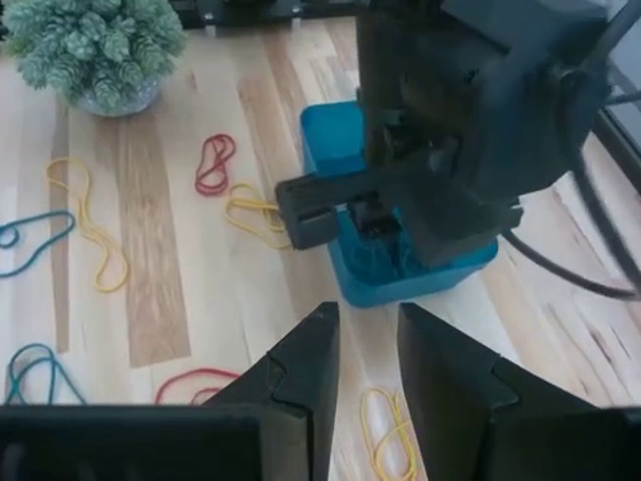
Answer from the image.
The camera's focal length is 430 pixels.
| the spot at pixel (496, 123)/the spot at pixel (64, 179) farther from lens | The spot at pixel (64, 179). |
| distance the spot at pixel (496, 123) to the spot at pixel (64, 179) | 40.0 cm. |
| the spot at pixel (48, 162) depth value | 42.4 cm. |
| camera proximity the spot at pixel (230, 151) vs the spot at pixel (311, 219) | The spot at pixel (311, 219). |
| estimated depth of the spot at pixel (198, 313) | 36.2 cm. |
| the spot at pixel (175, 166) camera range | 43.4 cm. |
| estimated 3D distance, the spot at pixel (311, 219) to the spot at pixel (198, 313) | 15.1 cm. |
